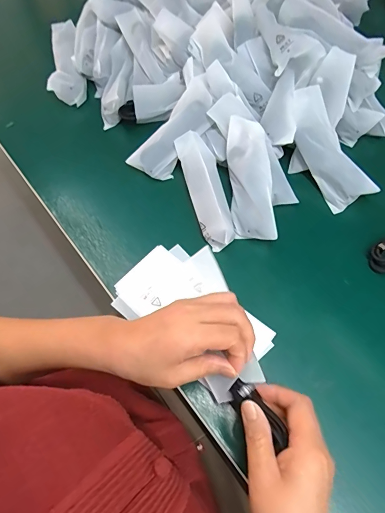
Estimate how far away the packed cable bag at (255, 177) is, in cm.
42.6
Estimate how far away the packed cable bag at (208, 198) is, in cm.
43.4
